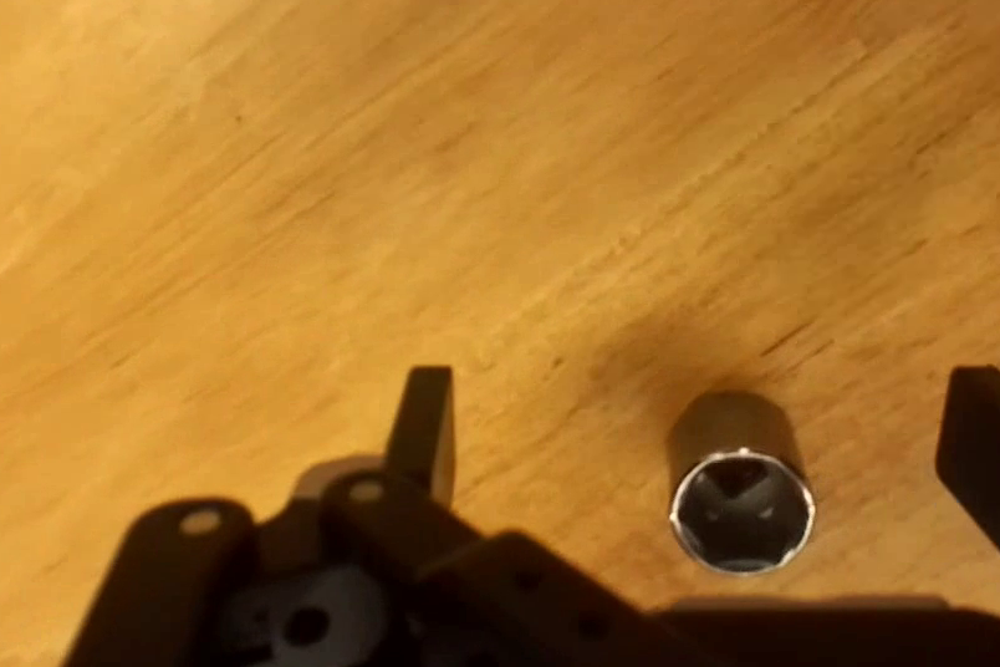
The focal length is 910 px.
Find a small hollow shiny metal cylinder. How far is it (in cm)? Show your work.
Position in the image: (740, 488)
Edge pixels: (740, 392), (743, 573)
Apparent size = sqrt((743 - 740)^2 + (573 - 392)^2) = 181 px
Real size: about 3.7 cm
Distance = focal length * real size / apparent size = 910 * 3.7 / 181 = 18.6 cm
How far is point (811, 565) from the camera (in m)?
0.204
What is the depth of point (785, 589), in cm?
20.7
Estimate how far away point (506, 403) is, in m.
0.205
